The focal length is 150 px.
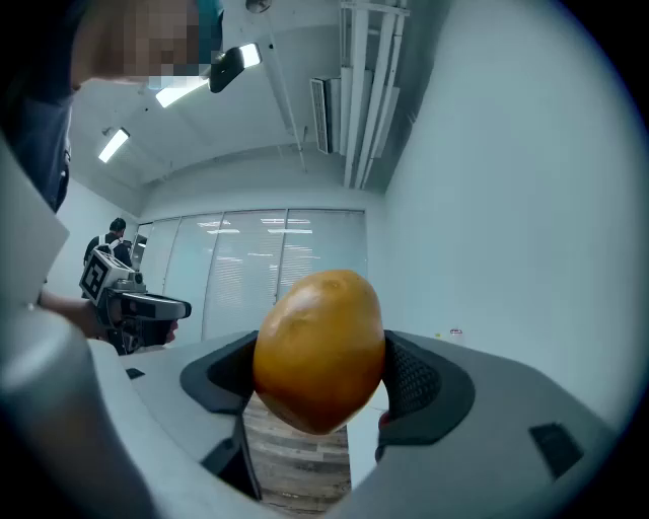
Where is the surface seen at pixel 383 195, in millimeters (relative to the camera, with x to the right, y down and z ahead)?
(893, -933, 2154)

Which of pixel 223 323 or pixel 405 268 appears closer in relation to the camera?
pixel 405 268

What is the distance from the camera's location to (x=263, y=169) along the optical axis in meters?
2.462

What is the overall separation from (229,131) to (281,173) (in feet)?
3.872

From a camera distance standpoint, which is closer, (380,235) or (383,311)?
(383,311)

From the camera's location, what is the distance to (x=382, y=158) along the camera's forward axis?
2.194 m

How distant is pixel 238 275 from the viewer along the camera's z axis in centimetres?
200.0

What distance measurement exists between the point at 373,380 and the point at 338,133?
2.105 m

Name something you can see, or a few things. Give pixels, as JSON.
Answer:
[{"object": "smooth orange food", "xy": [319, 350]}]

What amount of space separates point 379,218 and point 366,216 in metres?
0.190

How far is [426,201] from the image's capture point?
1006mm

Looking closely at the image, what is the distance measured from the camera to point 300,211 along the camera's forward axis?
2.187 m

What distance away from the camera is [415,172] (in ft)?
3.798

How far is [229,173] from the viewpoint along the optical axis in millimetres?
2524

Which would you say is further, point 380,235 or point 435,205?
point 380,235

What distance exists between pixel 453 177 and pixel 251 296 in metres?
2.346

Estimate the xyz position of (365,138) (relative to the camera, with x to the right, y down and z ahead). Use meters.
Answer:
(0.435, -1.269, 1.379)

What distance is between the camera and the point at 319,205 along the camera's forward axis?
2.170 m
